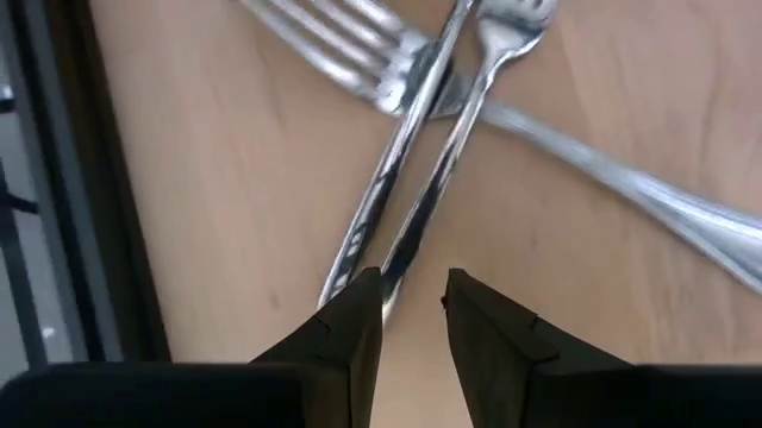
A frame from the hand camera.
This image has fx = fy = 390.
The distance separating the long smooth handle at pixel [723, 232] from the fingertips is 0.089 m.
